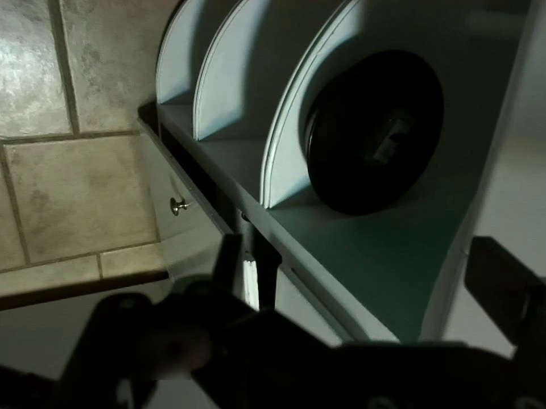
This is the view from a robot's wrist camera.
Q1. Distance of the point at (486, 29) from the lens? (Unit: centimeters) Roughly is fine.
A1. Depth: 49 centimeters.

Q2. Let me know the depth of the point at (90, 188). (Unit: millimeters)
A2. The depth is 974 millimeters.

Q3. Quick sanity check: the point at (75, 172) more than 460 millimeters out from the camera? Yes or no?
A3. Yes.

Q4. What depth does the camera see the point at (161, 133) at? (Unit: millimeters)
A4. It's roughly 930 millimeters from the lens.

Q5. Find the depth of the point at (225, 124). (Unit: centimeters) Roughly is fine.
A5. I'd estimate 70 centimeters.

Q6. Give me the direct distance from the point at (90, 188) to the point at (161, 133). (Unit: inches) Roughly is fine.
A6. Close to 9 inches.

